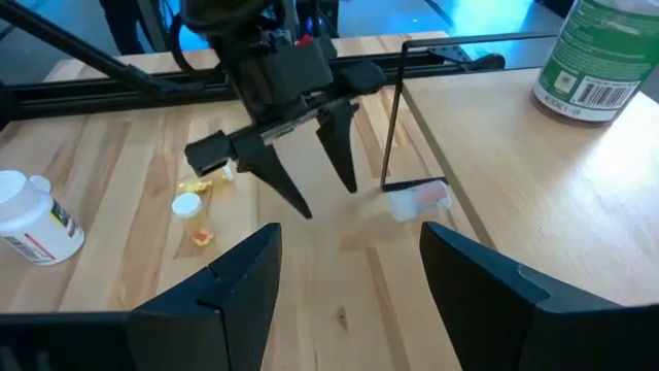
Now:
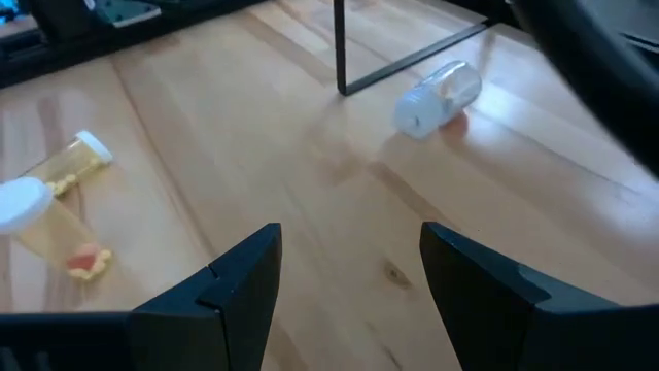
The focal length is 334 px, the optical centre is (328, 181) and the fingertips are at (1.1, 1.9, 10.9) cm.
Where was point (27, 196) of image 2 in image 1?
[191, 206]
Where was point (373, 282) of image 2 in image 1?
[328, 322]
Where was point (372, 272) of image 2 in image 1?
[331, 311]
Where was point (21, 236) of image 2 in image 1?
[181, 219]
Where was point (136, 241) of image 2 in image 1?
[227, 235]
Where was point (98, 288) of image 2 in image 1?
[203, 251]
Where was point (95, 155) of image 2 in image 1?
[225, 174]
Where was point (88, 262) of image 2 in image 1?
[202, 237]
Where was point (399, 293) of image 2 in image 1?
[341, 331]
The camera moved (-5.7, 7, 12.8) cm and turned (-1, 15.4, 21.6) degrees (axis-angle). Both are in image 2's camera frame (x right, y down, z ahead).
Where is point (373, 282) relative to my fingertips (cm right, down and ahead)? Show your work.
Same point in image 1: (328, 322)
Lens distortion: small
With the camera's turn undone = (328, 322) rotated by (1, -15.4, -21.6) degrees = (291, 324)
Parallax in x = 291 - 373 = -82 px
Pixels from centre = 291 - 328 = -37 px
Depth = (focal length * move right - pixels from centre * move ahead) / parallax = (334 * (-5.7) - (-37) * 12.8) / (-82) = (-1903.8 - (-473.6)) / (-82) = -1430.2 / (-82) = 17.4 cm
Right of the camera = (x - centre x) * depth / focal length = (373 - 328) * 17.4 / 334 = 2.3 cm
Down from the camera = (y - centre y) * depth / focal length = (282 - 181) * 17.4 / 334 = 5.3 cm
From the fingertips = (right, down, depth) - fingertips = (2.3, 5.3, 17.4) - (1.1, 1.9, 10.9) = (1.2, 3.4, 6.5) cm
Between the fingers? no
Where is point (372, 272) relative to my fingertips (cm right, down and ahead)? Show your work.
Same point in image 1: (331, 311)
Lens distortion: small
With the camera's turn undone = (331, 311) rotated by (1, -15.4, -21.6) degrees = (290, 313)
Parallax in x = 290 - 372 = -82 px
Pixels from centre = 290 - 328 = -38 px
Depth = (focal length * move right - pixels from centre * move ahead) / parallax = (334 * (-5.7) - (-38) * 12.8) / (-82) = (-1903.8 - (-486.4)) / (-82) = -1417.4 / (-82) = 17.3 cm
Right of the camera = (x - centre x) * depth / focal length = (372 - 328) * 17.3 / 334 = 2.3 cm
Down from the camera = (y - centre y) * depth / focal length = (272 - 181) * 17.3 / 334 = 4.7 cm
From the fingertips = (right, down, depth) - fingertips = (2.3, 4.7, 17.3) - (1.1, 1.9, 10.9) = (1.2, 2.8, 6.4) cm
Between the fingers? no
